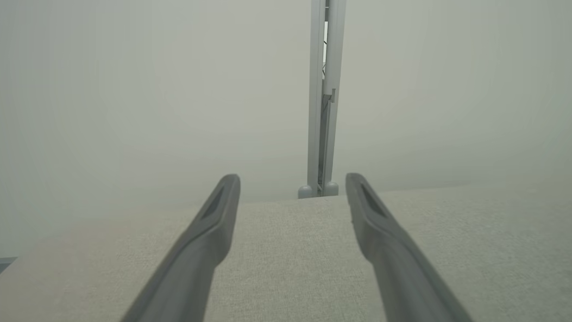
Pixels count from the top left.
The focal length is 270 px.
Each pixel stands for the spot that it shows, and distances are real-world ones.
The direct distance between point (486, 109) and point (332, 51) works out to 47 cm.
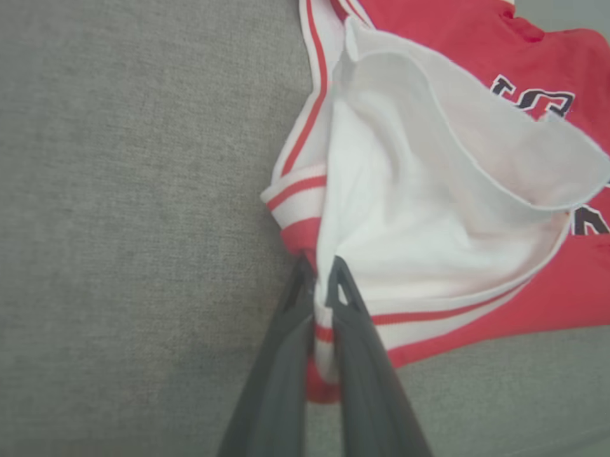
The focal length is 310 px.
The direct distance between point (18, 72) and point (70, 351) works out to 11 cm.
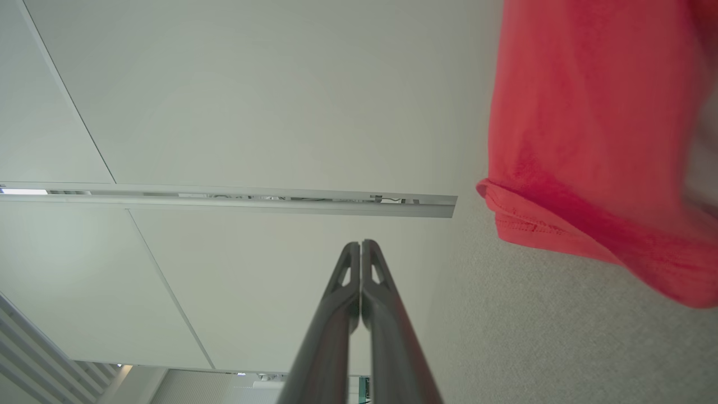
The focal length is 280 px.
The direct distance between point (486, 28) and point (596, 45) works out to 56 cm.
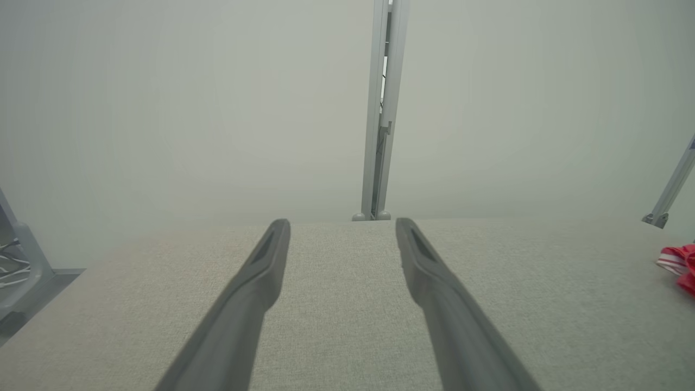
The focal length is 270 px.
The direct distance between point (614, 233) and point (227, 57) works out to 88 cm.
